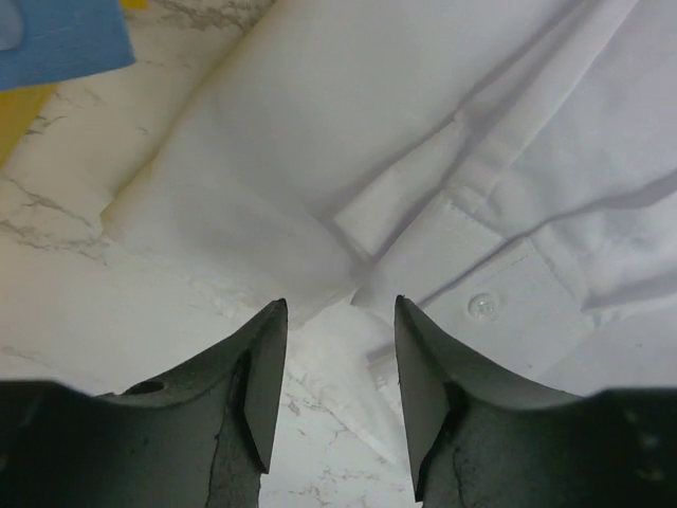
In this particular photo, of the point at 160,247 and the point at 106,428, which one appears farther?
the point at 160,247

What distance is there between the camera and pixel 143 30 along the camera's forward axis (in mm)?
141

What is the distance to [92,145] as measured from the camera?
162 mm

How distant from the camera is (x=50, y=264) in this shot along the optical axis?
0.628ft

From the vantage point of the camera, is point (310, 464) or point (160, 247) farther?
point (310, 464)

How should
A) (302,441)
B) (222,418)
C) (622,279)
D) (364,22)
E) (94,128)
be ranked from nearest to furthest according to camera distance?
(222,418) → (364,22) → (94,128) → (622,279) → (302,441)

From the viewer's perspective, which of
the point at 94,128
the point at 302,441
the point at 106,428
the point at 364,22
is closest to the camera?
the point at 106,428

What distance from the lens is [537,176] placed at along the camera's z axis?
163 mm

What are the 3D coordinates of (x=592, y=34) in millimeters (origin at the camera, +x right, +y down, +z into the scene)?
(83, -74, 137)

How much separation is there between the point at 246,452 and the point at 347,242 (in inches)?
4.21

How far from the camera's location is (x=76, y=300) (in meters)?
0.20

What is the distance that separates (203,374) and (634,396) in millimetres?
70

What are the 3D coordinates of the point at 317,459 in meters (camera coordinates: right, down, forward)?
(-0.017, 0.129, 0.261)

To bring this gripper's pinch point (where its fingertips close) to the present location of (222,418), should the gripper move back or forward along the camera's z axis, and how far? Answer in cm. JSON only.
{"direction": "back", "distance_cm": 7.9}

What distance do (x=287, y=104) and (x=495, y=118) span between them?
77mm

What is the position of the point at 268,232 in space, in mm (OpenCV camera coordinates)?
(-33, -10, 180)

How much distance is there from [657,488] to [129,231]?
0.553 feet

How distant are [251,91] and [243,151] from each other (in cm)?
2.3

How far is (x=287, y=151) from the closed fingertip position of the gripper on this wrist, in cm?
6.4

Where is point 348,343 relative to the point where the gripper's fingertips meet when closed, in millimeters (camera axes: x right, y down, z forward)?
(4, 26, 61)

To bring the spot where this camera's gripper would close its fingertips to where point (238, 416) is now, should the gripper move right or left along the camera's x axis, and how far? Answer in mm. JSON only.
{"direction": "left", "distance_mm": 19}

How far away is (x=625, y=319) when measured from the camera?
198mm

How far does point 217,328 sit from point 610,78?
0.645 ft

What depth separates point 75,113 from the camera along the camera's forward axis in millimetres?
156

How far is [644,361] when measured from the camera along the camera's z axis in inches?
8.31

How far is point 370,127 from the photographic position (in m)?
0.16
